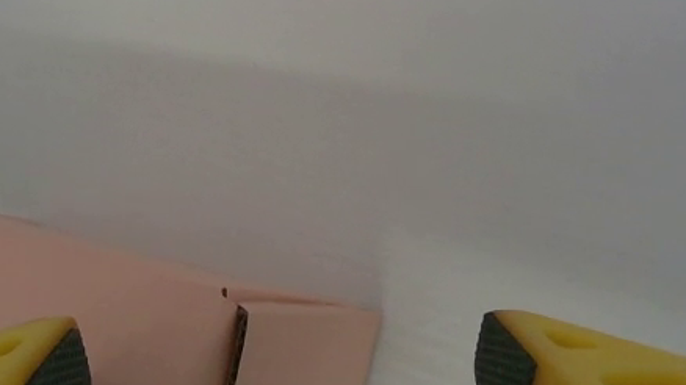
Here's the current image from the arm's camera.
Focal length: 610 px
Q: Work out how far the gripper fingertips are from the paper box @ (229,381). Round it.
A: 2 centimeters away.
